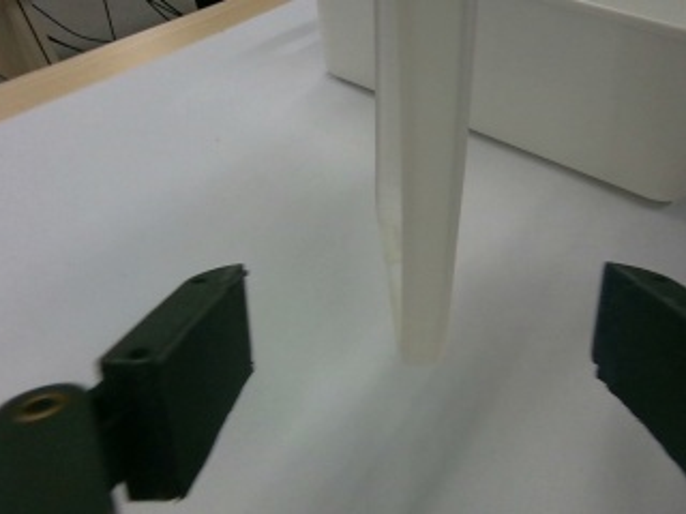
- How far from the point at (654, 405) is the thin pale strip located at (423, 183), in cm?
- 6 centimetres
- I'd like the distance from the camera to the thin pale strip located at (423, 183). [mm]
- 93 millimetres
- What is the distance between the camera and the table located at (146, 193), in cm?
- 27 centimetres
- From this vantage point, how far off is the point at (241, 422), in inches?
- 7 inches
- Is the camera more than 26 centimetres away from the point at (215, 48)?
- yes
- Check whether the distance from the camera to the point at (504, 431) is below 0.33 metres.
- yes
